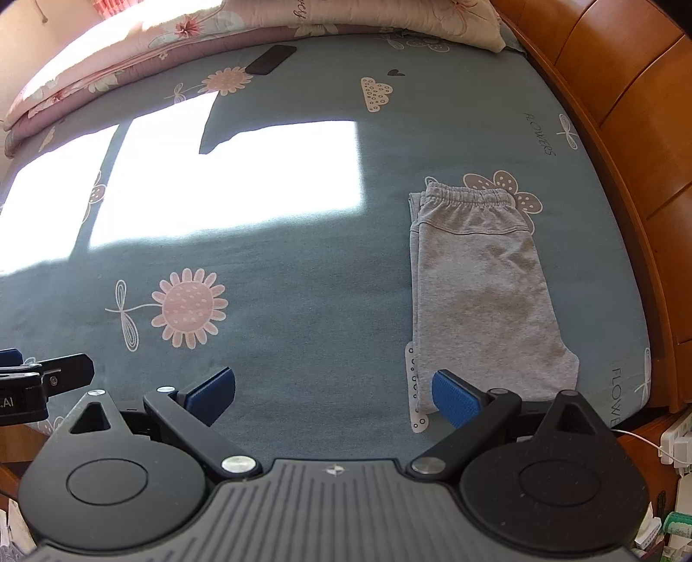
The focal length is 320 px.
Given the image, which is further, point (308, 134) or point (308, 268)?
point (308, 134)

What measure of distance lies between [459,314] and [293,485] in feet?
1.406

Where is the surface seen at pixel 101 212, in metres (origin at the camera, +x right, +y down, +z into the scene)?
(-0.538, -0.194, 0.571)

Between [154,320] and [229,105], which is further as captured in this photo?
[229,105]

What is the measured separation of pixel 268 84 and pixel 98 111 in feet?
2.060

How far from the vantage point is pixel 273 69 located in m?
0.675

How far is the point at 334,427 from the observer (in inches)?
17.04

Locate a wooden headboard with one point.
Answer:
(627, 108)

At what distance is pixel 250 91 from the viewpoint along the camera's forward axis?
2.129ft

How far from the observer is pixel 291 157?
0.573 m

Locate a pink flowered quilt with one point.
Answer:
(130, 56)

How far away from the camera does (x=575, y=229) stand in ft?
1.631

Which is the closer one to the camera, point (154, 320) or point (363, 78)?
point (154, 320)

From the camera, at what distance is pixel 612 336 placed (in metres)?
0.430

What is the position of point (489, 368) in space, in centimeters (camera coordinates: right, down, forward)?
(22.0, 10.2, 42.0)

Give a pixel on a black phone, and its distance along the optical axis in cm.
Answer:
(273, 59), 68.9 cm

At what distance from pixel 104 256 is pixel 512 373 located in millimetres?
774

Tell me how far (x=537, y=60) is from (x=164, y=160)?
41.55 inches

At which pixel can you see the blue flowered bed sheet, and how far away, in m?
(303, 281), 0.498 m

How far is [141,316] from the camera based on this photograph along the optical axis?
49.4cm

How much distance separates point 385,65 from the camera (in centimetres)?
65.6
